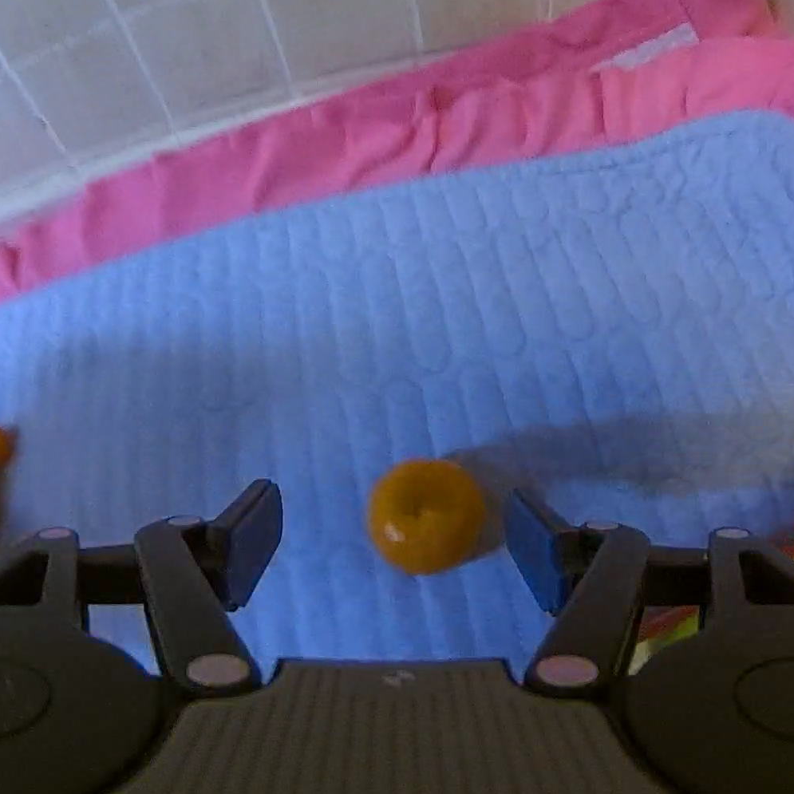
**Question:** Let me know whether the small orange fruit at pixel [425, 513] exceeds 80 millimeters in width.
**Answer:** no

